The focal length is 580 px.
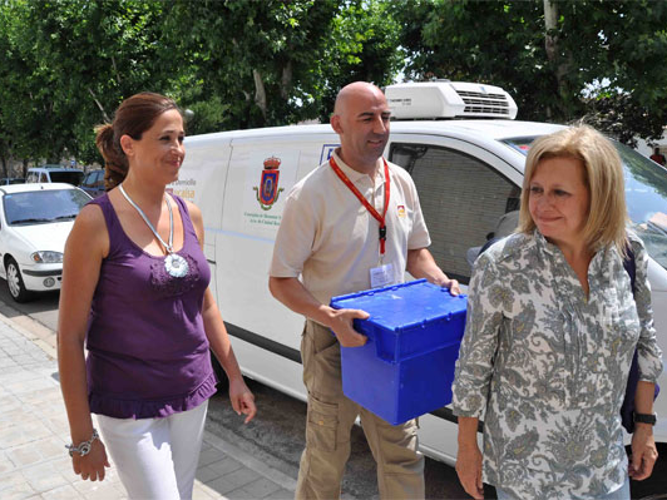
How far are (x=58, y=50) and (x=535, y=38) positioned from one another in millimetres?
12742

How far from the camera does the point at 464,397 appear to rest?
1688mm

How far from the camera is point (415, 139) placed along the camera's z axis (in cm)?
319

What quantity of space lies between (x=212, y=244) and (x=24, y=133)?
24.9 meters

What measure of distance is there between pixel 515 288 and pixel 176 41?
12.9m

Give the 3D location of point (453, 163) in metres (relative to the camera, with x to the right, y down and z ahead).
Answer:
(0.63, -0.46, 3.05)

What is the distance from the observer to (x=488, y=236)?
9.57 ft

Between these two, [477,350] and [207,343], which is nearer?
[477,350]

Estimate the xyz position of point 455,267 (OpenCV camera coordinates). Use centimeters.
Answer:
(64, 9, 302)

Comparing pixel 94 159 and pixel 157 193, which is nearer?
pixel 157 193

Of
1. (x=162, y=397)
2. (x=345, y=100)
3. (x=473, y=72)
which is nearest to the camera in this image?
(x=162, y=397)

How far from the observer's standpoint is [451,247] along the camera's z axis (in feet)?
10.0

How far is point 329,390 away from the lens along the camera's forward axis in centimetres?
244

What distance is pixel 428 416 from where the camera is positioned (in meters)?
3.02

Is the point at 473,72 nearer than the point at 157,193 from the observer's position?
No

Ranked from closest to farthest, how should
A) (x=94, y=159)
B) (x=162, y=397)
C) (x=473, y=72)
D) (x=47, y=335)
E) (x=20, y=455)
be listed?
1. (x=162, y=397)
2. (x=20, y=455)
3. (x=47, y=335)
4. (x=473, y=72)
5. (x=94, y=159)

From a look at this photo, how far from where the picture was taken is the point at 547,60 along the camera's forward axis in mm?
9368

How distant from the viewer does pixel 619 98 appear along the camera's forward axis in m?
16.7

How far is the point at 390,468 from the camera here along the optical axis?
8.05 ft

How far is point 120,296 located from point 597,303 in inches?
56.5

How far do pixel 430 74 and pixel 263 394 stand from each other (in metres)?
12.0

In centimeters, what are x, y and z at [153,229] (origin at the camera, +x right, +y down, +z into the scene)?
(-62, -7, 199)

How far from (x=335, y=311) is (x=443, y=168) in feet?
4.40
